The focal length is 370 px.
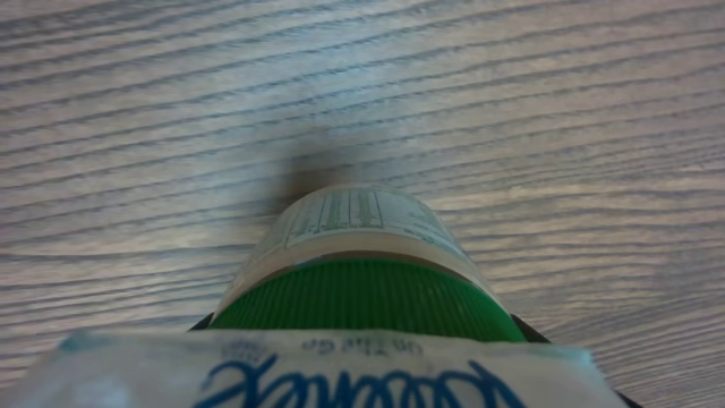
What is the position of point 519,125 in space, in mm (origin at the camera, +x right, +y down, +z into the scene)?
(73, -37, 173)

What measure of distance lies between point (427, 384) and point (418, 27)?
0.492 ft

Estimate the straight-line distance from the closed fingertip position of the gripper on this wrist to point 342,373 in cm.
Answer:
4.5

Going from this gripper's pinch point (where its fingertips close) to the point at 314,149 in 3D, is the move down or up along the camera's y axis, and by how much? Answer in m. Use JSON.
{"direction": "up", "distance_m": 0.058}

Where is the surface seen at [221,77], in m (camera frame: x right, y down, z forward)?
(-0.059, -0.052, 0.151)

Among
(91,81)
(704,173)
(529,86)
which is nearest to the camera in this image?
(91,81)

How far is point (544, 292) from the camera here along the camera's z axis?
0.614 ft

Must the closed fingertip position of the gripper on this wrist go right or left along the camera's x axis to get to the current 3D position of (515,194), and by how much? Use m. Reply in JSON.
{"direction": "right", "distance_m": 0.075}

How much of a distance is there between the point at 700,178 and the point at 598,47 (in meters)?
0.091

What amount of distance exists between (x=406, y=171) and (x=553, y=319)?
0.111m

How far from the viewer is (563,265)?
7.35 inches

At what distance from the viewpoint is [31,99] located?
14.2cm

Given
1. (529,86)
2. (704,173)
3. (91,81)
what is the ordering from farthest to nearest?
(704,173) → (529,86) → (91,81)

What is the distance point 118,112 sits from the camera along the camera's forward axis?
0.482 ft

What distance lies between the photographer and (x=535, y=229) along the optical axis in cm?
18.1

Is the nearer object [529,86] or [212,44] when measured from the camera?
[212,44]

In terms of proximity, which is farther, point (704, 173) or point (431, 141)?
point (704, 173)

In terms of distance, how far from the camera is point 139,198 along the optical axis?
6.01 inches

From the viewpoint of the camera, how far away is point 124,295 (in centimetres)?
15.7

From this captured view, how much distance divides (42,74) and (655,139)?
0.277m

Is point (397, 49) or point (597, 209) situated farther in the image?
point (597, 209)

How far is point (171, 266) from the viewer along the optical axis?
158 mm

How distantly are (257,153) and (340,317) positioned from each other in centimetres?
11.1

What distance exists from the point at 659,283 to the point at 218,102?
0.241m

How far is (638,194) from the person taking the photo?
0.188 meters

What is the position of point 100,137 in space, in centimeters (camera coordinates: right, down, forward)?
(-10.6, -2.7, 14.7)

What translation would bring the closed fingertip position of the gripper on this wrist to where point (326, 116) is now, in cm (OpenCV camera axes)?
(-1.5, -7.2, 6.4)
